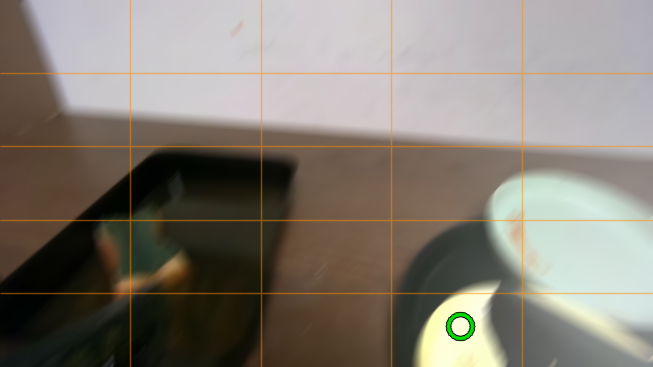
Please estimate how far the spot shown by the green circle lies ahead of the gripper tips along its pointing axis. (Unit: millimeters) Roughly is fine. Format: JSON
{"result_mm": 119}

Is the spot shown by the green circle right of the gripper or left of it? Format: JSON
{"result": "right"}

